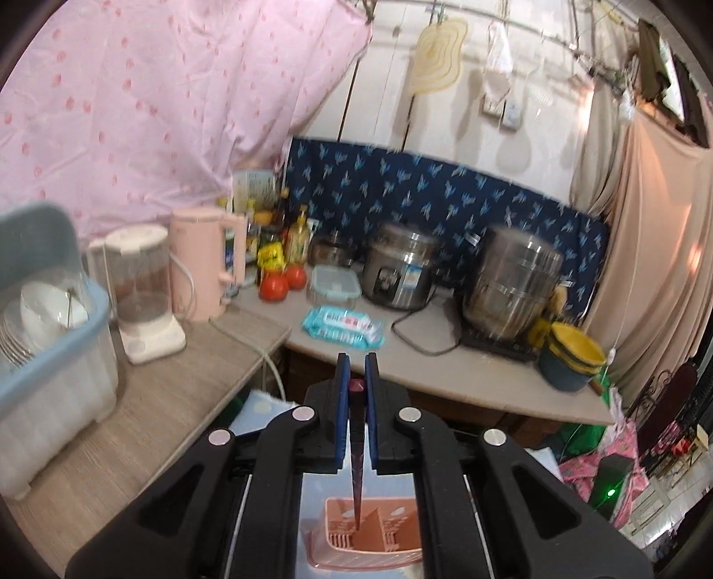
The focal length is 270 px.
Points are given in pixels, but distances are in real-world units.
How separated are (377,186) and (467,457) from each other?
1.078 metres

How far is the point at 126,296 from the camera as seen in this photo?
38.2 cm

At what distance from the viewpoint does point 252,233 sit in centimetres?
87.0

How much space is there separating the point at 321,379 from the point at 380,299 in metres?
0.309

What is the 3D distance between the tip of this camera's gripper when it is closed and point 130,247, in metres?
0.449

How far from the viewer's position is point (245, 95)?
2.252 ft

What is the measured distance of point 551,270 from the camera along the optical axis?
64.6cm

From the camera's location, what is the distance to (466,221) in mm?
991

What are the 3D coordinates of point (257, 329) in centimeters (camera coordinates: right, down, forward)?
(-22.9, 9.2, 59.8)

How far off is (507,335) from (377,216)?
675 millimetres

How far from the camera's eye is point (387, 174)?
100.7cm

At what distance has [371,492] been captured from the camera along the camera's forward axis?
34.2 cm

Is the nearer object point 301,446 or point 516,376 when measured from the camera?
point 301,446

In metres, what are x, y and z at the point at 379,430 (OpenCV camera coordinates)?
(0.006, 0.042, 0.073)

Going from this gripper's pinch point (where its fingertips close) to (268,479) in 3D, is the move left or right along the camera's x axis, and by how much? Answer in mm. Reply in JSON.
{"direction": "left", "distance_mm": 19}

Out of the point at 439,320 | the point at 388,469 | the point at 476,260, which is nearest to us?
the point at 388,469

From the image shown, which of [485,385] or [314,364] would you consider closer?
[485,385]

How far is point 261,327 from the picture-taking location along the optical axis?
0.609 metres

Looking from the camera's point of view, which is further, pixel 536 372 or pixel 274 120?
pixel 274 120

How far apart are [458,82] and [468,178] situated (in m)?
0.475

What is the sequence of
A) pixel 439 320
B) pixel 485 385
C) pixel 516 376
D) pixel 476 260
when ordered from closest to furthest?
1. pixel 485 385
2. pixel 516 376
3. pixel 476 260
4. pixel 439 320

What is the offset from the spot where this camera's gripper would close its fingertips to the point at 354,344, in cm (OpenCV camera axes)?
(-0.5, 10.2, 53.4)

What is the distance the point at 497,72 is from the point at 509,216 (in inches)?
22.28

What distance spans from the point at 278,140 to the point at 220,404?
0.965 m

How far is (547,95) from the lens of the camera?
0.664m

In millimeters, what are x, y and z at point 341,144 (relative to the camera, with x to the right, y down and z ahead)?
(-63, -585, 1003)

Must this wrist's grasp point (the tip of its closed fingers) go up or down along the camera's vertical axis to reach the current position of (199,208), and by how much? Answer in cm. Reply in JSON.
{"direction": "up", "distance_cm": 21.8}
